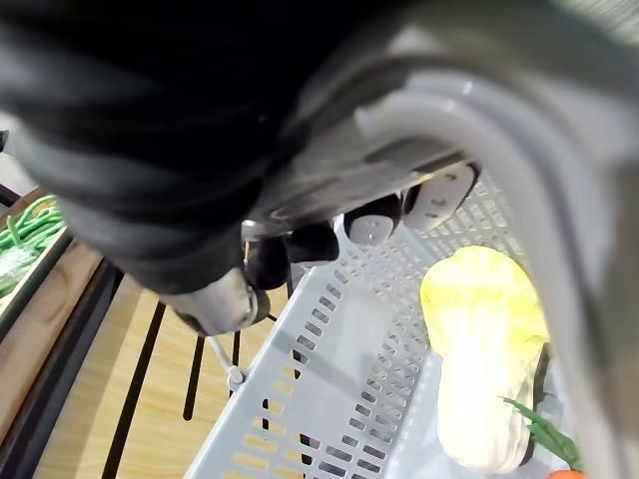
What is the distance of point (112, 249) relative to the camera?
0.064m

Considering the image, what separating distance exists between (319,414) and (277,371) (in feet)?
0.194

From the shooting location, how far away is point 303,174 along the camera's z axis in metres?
0.074

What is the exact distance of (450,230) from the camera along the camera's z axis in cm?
29.5

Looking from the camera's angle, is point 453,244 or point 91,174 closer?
point 91,174

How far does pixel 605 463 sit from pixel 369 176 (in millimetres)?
70

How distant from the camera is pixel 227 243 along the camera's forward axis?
7.3 cm

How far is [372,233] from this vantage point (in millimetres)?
115

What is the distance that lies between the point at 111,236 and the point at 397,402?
0.330 m

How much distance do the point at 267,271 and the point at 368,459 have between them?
258mm

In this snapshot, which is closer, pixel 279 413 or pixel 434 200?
pixel 434 200

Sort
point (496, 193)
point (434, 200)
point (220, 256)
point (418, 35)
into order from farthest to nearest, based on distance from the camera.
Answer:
point (496, 193) → point (434, 200) → point (220, 256) → point (418, 35)

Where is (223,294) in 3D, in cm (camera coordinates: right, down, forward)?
(-2.6, 1.3, 8.8)

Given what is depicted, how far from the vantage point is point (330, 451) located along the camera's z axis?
0.267 m

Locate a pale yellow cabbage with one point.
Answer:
[489,360]

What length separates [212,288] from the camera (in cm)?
8.3

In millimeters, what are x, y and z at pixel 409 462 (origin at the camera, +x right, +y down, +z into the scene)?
(94, 202, 288)

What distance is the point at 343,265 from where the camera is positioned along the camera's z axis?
29.1cm
